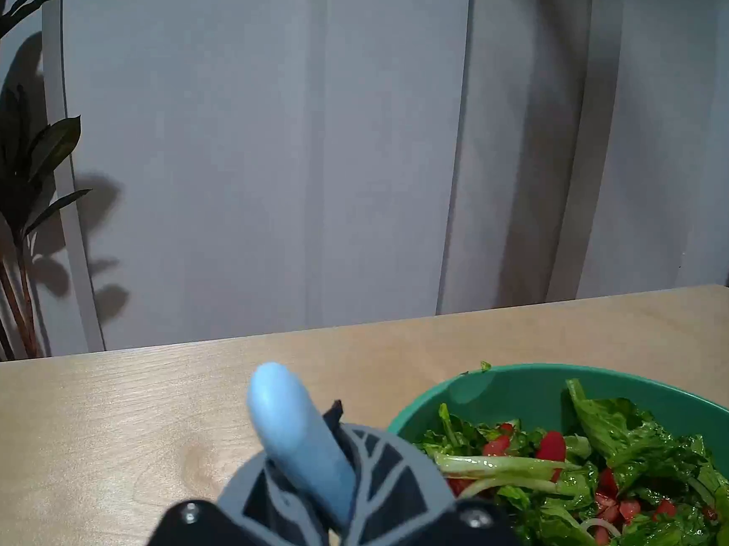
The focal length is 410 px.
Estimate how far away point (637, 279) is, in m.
2.049
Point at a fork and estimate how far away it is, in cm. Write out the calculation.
Pixel: (306, 450)
Endpoints: (273, 463), (331, 429)
Span in the image = √((331 - 273)² + (463 - 429)²) = 67 px
Real span ≈ 1.6 cm
Distance from the camera = focal length × real span / span in the image = 410 × 1.6 / 67 = 9.8 cm
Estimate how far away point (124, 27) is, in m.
1.117
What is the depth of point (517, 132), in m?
1.702
